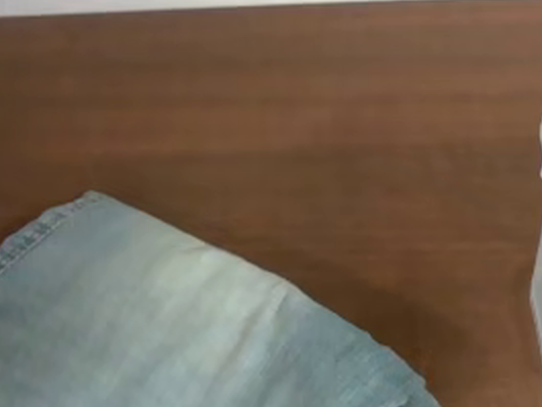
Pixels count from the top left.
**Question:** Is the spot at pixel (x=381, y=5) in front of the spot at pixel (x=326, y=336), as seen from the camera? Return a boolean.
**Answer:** false

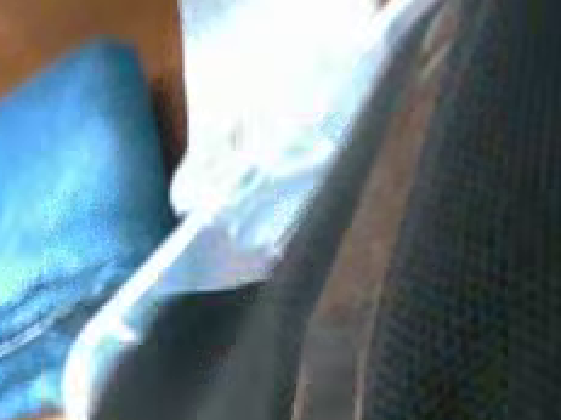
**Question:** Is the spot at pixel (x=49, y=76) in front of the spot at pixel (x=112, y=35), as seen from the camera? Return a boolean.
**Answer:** true

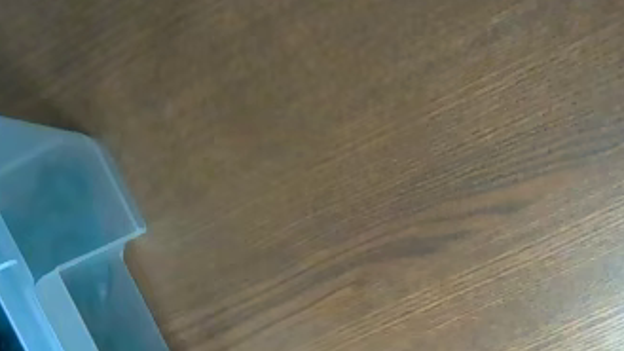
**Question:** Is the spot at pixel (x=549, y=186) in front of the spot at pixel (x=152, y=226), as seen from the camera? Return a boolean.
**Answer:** true

